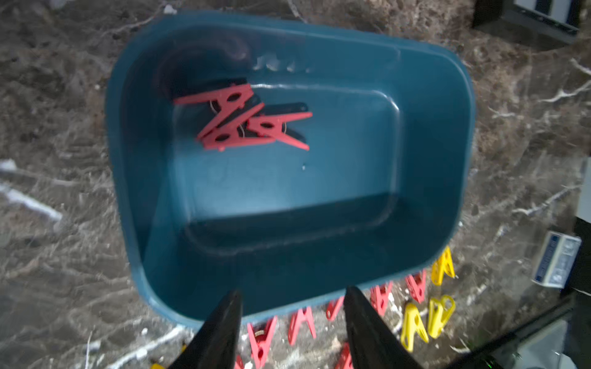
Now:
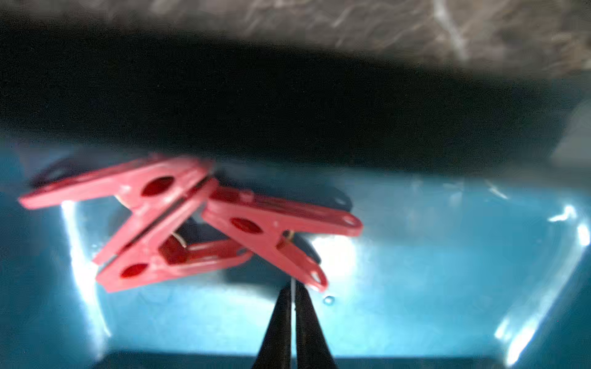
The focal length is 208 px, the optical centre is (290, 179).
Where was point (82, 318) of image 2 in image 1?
[181, 209]
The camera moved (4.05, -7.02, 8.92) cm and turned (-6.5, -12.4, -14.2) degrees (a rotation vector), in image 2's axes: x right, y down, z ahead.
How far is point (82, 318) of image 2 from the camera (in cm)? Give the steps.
Match in image 1: (181, 209)
Lens distortion: small, but non-square pixels can throw off triangulation
Depth ≈ 8.9 cm
